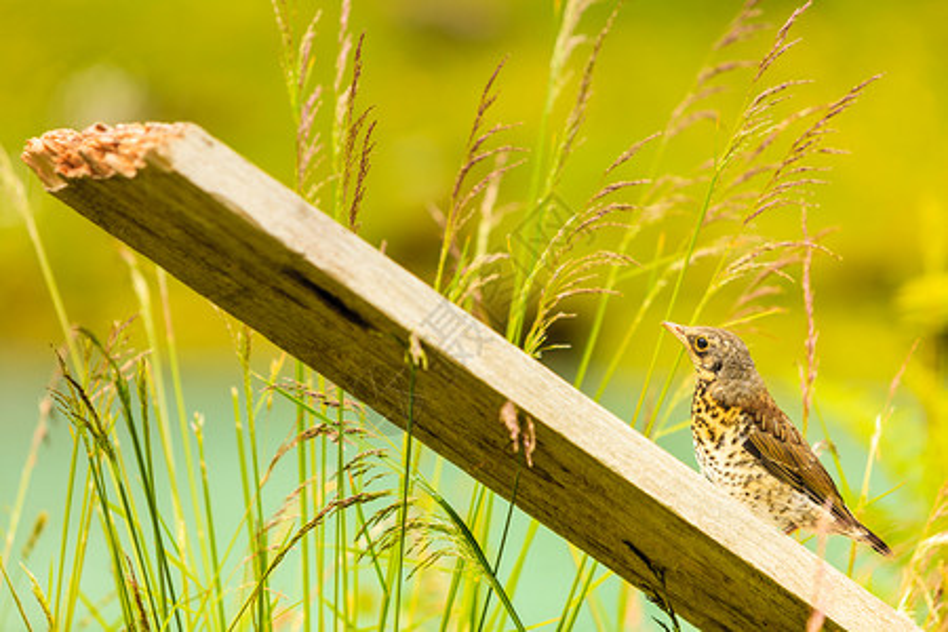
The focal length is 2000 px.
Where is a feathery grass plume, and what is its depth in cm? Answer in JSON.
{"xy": [472, 194], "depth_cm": 108.4}
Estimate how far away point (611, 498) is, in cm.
105.0
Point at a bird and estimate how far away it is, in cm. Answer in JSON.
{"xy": [759, 443], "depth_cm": 130.2}
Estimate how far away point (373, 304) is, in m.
0.976
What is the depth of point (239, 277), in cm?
100.1
